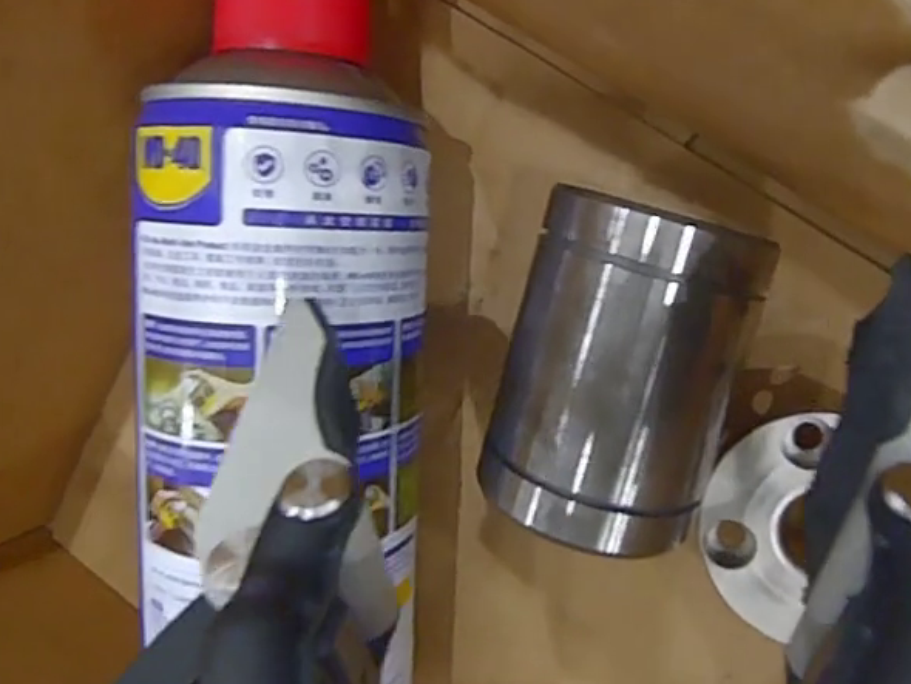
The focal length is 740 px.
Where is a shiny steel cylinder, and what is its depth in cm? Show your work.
Location: (623, 369)
Opposite edges: (574, 546), (668, 212)
Span in the image = sqrt((668 - 574)**2 + (546 - 212)**2) = 347 px
Actual span ~ 6.8 cm
Distance from the camera = focal length * actual span / span in the image = 740 * 6.8 / 347 = 14.5 cm
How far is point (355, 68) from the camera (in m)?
0.16
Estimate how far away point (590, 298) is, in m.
0.14
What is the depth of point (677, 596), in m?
0.20
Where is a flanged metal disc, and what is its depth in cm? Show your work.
Location: (754, 521)
Opposite edges: (740, 618), (778, 417)
Span in the image = sqrt((778 - 740)**2 + (618 - 417)**2) = 205 px
Actual span ~ 4.7 cm
Distance from the camera = focal length * actual span / span in the image = 740 * 4.7 / 205 = 17.0 cm
